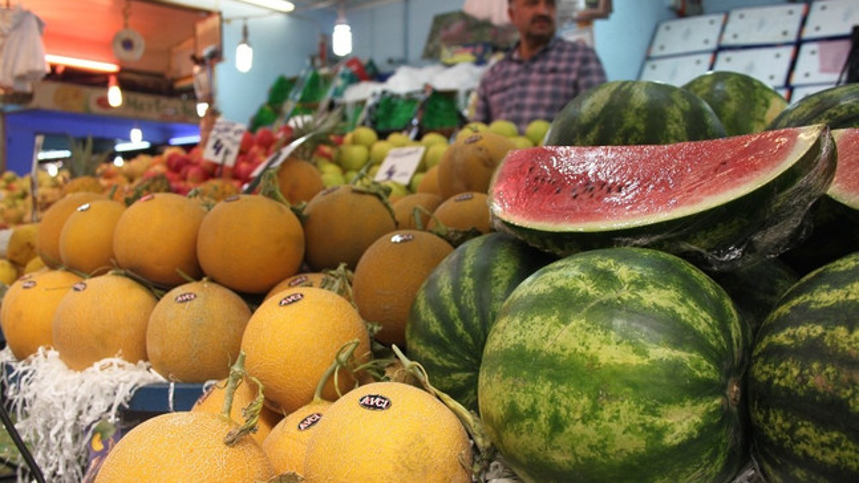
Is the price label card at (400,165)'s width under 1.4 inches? No
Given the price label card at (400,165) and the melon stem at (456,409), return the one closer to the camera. The melon stem is the nearer one.
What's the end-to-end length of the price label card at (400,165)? 5.4 inches, roughly.
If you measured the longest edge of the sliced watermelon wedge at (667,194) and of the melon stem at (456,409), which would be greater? The sliced watermelon wedge is the bigger object.
